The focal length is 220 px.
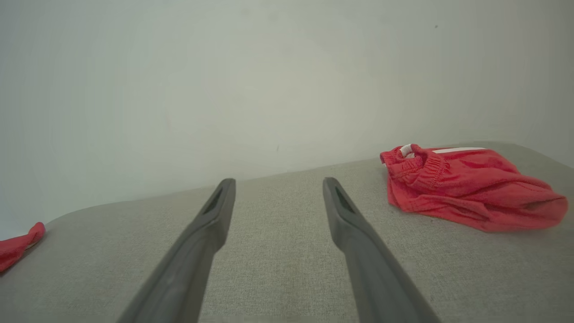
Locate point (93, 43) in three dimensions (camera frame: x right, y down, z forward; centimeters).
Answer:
(-43.4, -26.0, 47.2)

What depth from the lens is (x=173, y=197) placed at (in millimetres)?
411

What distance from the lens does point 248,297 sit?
0.645 feet

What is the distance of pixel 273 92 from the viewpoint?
48.6cm

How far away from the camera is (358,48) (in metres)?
0.438

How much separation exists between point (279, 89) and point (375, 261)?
1.501 ft

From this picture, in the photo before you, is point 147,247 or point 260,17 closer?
point 147,247

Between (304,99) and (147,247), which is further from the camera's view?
(304,99)

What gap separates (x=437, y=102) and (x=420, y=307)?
532mm

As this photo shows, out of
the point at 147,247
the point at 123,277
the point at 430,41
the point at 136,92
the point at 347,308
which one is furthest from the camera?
the point at 136,92

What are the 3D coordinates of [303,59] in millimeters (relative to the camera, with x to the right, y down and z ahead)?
(34, -207, 454)

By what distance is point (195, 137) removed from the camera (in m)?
0.544

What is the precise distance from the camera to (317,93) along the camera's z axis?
1.576ft

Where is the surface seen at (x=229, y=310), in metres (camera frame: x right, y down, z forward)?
(-0.050, 0.132, 0.189)

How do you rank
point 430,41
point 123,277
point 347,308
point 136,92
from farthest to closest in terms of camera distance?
point 136,92, point 430,41, point 123,277, point 347,308

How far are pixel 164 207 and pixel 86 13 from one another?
0.463 metres

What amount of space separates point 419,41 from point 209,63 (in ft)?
1.413

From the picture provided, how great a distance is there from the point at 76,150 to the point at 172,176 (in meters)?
0.284

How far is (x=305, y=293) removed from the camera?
0.190 meters

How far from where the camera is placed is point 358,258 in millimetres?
69

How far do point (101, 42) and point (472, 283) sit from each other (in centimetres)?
73.0

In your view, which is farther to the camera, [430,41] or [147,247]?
[430,41]

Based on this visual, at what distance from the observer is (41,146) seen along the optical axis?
59.7cm
